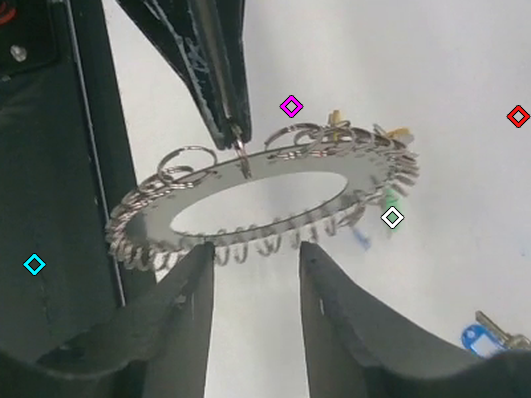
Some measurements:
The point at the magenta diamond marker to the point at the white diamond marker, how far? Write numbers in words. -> Thirteen centimetres
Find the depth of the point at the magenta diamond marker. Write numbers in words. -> Forty-six centimetres
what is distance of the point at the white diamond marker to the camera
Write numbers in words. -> Forty-three centimetres
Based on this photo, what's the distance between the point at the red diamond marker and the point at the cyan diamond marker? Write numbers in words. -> Forty-four centimetres
